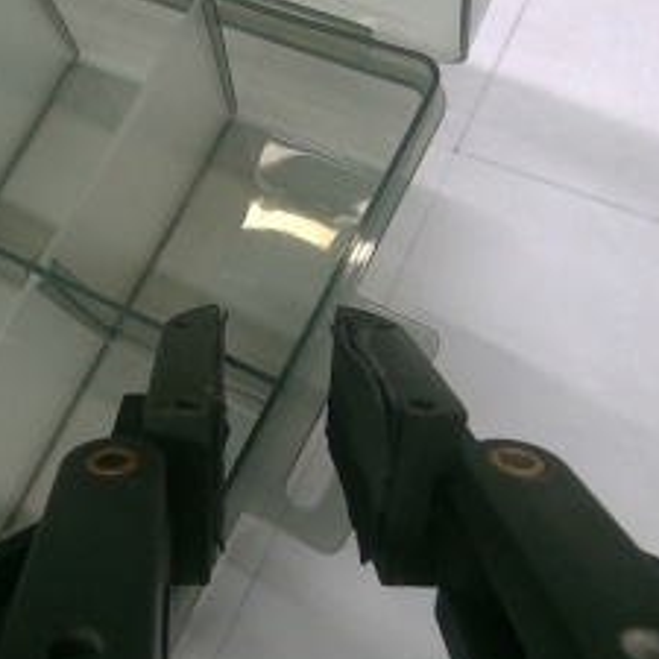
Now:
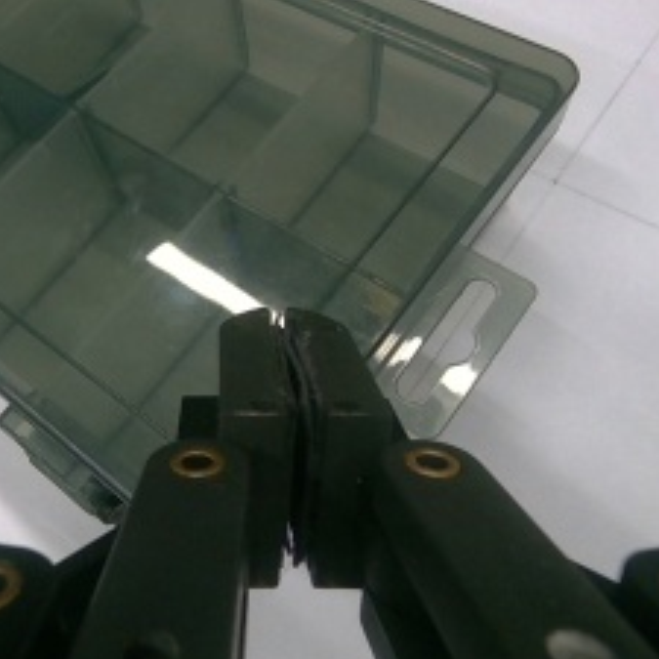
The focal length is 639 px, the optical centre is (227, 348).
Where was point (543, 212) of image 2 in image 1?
[446, 191]
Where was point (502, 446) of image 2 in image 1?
hidden
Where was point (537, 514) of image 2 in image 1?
hidden
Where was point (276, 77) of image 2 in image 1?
[115, 61]
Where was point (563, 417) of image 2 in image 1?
hidden
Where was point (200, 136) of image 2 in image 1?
[36, 152]
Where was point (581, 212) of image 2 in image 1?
[490, 184]
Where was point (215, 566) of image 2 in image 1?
on the gripper
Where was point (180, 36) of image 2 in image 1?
out of view
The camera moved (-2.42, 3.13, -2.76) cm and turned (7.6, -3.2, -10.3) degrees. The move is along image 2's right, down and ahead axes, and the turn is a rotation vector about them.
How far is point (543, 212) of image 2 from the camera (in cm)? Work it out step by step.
Match in image 1: (446, 191)
Lens distortion: small
Corrected for the turn = (446, 191) rotated by (-7.6, 3.2, 10.3) degrees = (499, 320)
Parallax in y = 320 - 212 = 108 px
Pixels from centre = 320 - 348 = -28 px
Depth = (focal length * move down - pixels from centre * move ahead) / parallax = (639 * 3.13 - (-28) * (-2.76)) / 108 = (2000.07 - 77.28) / 108 = 1922.79 / 108 = 17.8 cm
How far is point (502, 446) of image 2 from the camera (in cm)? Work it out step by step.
Match in image 1: hidden, so can't triangulate
Depth ~ 15.5 cm
